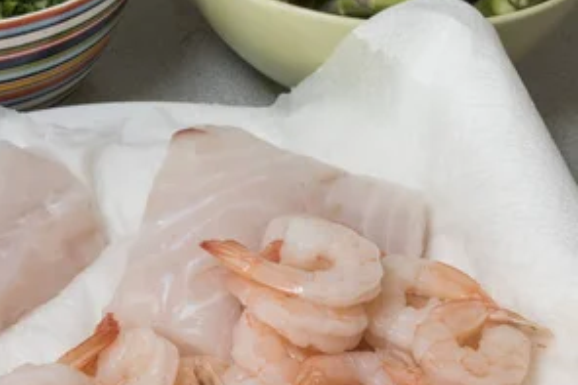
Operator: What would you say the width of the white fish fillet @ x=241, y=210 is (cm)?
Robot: 7.7
